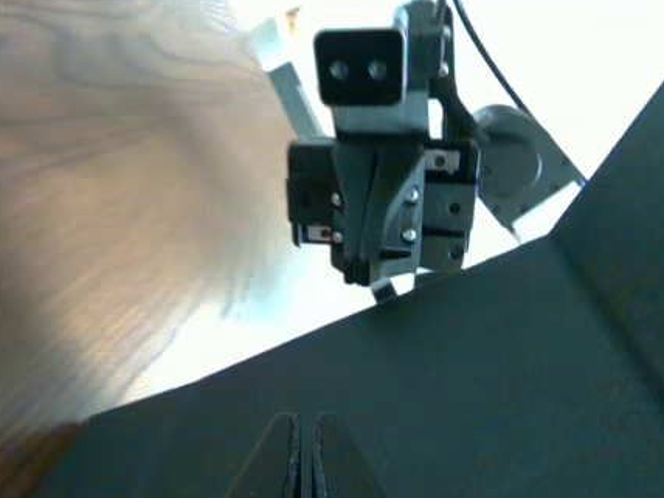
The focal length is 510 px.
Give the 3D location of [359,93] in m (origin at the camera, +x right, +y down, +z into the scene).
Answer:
(0.012, -0.073, 0.242)

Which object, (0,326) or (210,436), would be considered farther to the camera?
(0,326)

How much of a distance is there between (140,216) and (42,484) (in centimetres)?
21.4

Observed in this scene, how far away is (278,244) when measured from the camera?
0.660 m

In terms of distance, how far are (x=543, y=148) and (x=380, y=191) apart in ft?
0.505

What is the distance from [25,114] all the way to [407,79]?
0.247 m

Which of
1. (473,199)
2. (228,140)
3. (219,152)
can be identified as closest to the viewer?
(473,199)

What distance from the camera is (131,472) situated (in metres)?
0.209

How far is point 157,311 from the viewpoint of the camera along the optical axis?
374 mm

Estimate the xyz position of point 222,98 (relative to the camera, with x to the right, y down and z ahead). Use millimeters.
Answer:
(-144, -197, 655)

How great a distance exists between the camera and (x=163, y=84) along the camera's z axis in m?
0.513

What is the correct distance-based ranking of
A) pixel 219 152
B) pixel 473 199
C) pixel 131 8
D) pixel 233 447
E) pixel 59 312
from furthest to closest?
pixel 219 152
pixel 131 8
pixel 59 312
pixel 473 199
pixel 233 447

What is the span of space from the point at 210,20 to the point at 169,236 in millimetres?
432

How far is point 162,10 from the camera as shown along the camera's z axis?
22.62 inches

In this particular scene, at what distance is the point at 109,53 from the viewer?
43.6cm

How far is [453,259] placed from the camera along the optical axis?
0.269 m

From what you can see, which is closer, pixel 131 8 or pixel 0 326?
pixel 0 326

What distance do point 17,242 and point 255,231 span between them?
1.102 feet

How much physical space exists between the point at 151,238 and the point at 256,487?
36.6 cm

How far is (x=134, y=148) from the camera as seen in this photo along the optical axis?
16.58 inches

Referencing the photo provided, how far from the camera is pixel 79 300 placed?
306 millimetres

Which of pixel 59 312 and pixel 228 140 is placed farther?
pixel 228 140

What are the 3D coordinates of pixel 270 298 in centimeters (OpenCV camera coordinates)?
(-7.2, 5.7, 57.8)
